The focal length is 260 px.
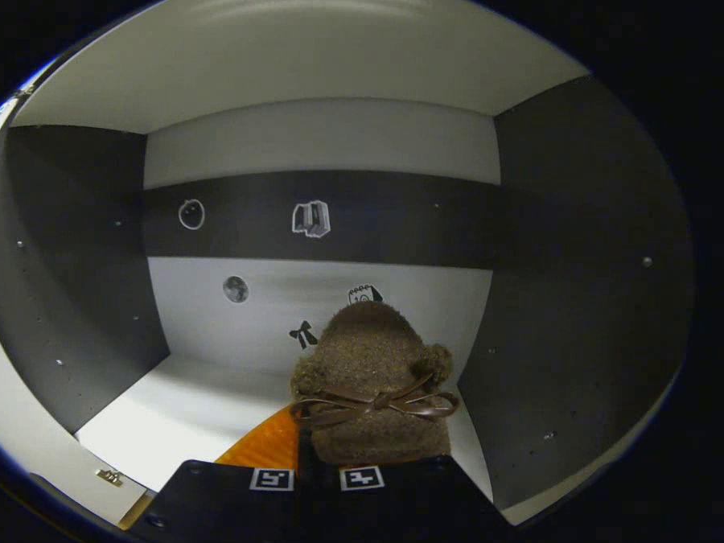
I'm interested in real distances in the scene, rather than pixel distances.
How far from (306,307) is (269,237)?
111mm

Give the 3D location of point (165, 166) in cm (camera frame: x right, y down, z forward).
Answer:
(-27.2, -18.2, 25.8)

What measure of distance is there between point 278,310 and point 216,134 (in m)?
0.290

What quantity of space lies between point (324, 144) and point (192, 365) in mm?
428

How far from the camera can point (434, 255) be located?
0.999ft

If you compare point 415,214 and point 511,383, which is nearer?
point 511,383

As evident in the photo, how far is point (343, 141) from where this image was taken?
0.878ft

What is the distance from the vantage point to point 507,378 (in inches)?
8.99

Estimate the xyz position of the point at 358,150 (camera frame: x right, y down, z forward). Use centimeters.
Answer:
(0.2, -16.2, 27.1)

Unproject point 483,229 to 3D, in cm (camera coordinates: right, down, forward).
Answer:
(15.7, -6.0, 29.6)

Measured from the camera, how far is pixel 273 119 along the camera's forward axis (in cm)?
25.5

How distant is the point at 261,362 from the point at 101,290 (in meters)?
0.269

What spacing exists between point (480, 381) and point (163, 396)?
443 millimetres

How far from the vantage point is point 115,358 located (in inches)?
8.19

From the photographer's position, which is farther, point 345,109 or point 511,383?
point 345,109

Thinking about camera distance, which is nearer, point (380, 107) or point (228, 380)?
point (380, 107)

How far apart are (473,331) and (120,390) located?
526 mm

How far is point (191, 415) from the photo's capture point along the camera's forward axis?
0.735ft

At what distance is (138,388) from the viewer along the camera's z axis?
23.2cm

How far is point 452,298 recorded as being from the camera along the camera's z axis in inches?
12.58

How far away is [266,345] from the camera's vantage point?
1.102 feet
